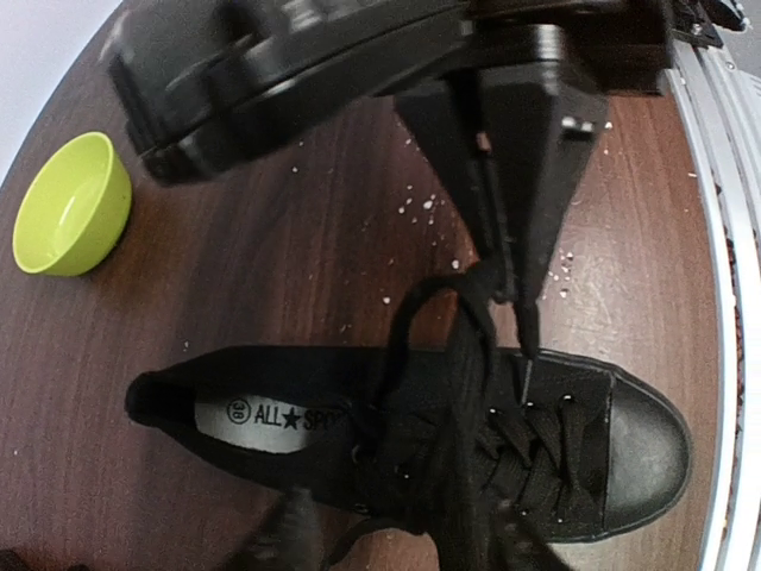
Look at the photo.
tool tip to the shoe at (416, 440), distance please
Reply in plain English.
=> The distance from the fingertips to the shoe at (416, 440) is 1.7 inches.
